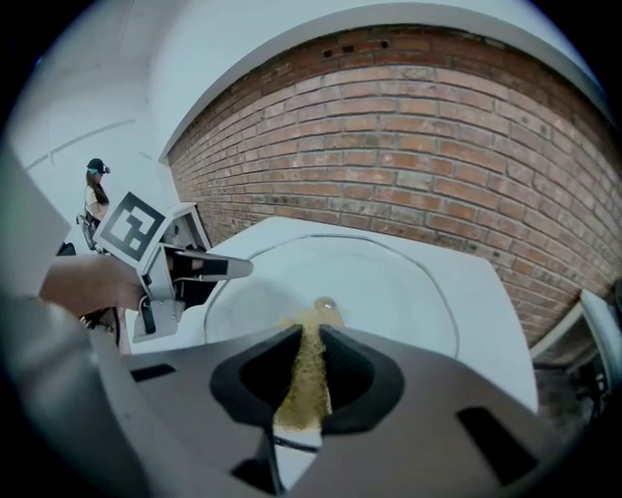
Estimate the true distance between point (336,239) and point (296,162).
approx. 38.7 centimetres
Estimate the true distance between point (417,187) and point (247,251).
approx. 55.8 centimetres
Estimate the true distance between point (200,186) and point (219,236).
approx. 50.9 centimetres
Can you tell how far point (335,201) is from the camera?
approx. 56.0 centimetres
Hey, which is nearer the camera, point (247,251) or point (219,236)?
point (247,251)
